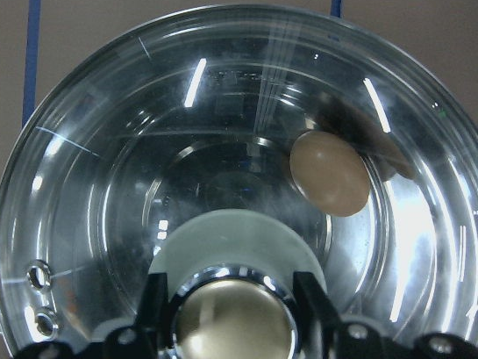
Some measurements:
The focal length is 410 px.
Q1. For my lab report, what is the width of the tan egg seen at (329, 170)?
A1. 5.7 centimetres.

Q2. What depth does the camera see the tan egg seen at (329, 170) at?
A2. 25.0 centimetres.

